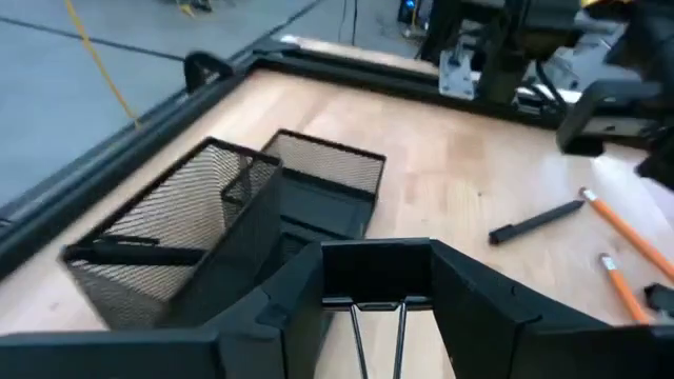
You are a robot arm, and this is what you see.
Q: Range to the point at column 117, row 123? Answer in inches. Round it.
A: 73 inches, roughly.
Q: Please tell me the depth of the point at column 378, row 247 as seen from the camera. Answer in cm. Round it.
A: Looks like 10 centimeters.
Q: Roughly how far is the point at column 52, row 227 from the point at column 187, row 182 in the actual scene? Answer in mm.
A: About 148 millimeters, straight-line.
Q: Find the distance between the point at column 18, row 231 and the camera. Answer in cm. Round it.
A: That's 23 centimeters.
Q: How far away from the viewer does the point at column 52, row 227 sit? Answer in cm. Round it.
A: The camera is 25 centimeters from the point at column 52, row 227.
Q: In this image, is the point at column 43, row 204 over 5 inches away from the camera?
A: Yes.
